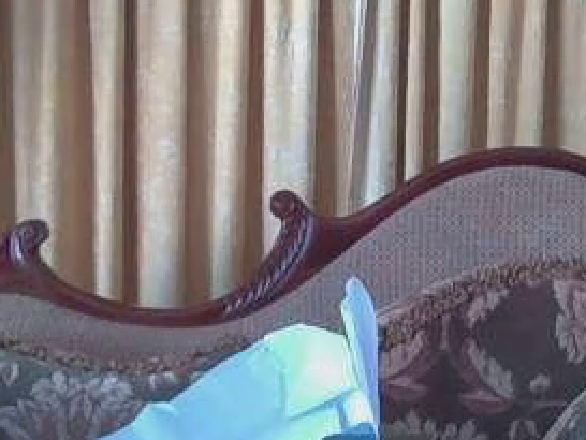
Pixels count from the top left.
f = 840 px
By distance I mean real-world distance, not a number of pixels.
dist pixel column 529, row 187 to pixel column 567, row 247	0.15 metres.
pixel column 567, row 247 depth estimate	1.69 metres.
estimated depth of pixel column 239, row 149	2.36 metres.
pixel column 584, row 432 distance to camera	1.16 metres.
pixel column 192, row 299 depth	2.39 metres.
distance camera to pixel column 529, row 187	1.75 metres.
